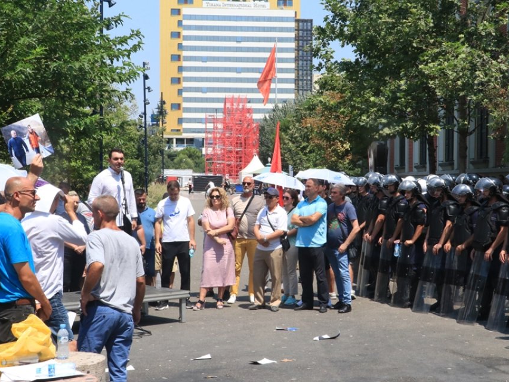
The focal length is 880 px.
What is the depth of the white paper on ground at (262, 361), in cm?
870.3
